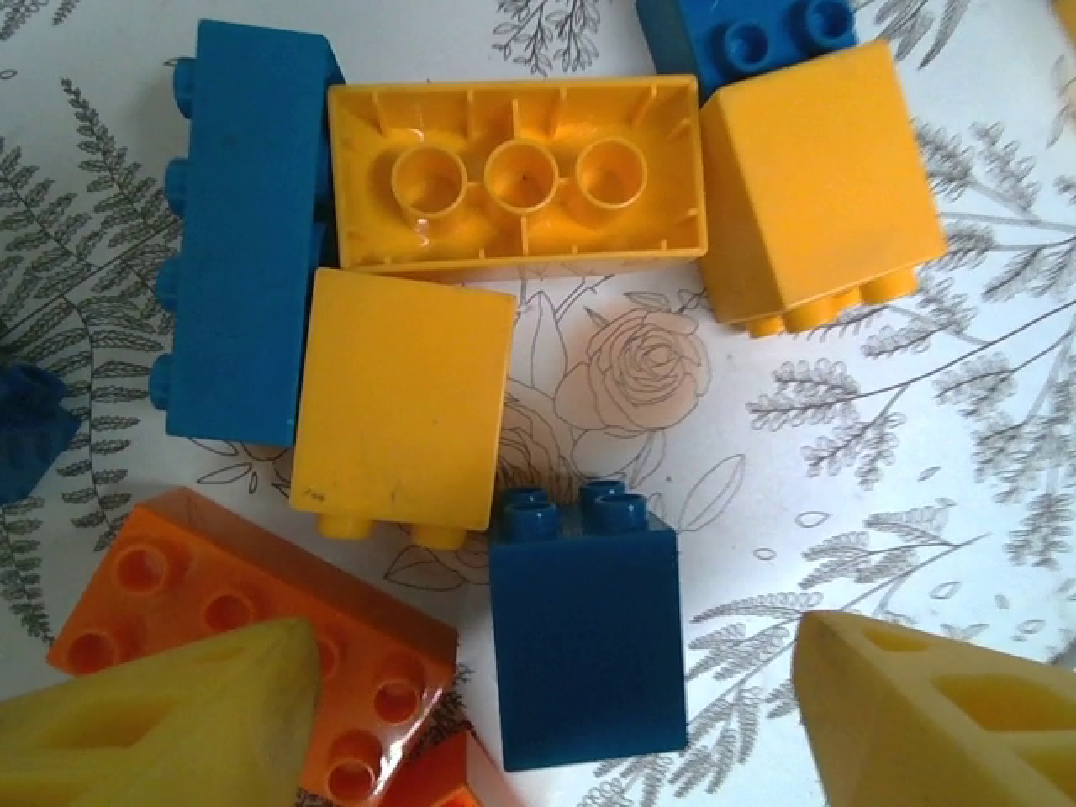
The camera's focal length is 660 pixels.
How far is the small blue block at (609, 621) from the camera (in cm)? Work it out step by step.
Real size ~ 3.1 cm
Opposite edges: (493, 630), (679, 616)
Size in pixels = sqrt((679 - 493)**2 + (630 - 616)**2) = 187 px
Distance from the camera = focal length * real size / size in pixels = 660 * 3.1 / 187 = 10.9 cm
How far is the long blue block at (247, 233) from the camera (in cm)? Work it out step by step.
Real size ~ 2.2 cm
Opposite edges: (183, 229), (332, 240)
Size in pixels = sqrt((332 - 183)**2 + (240 - 229)**2) = 149 px
Distance from the camera = focal length * real size / size in pixels = 660 * 2.2 / 149 = 9.7 cm
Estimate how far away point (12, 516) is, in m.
0.127
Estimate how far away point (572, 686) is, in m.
0.107
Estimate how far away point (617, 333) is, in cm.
13.8
